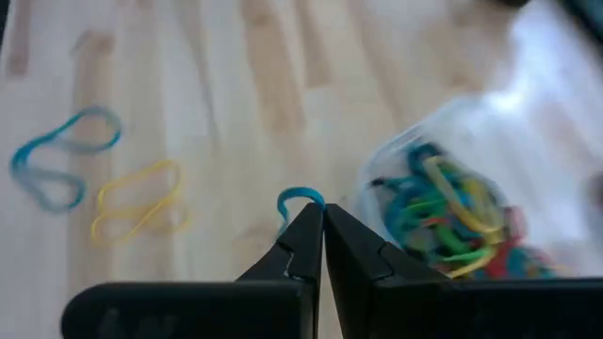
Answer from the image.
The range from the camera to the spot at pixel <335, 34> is 363 millimeters.
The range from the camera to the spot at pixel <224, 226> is 252 millimeters.
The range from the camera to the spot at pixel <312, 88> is 325 millimeters.
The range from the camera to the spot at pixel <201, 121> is 288 millimeters.
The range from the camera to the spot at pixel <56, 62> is 290 millimeters.
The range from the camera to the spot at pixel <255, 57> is 330 millimeters.
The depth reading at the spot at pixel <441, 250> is 224 millimeters.
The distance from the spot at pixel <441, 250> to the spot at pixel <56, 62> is 379 millimeters.
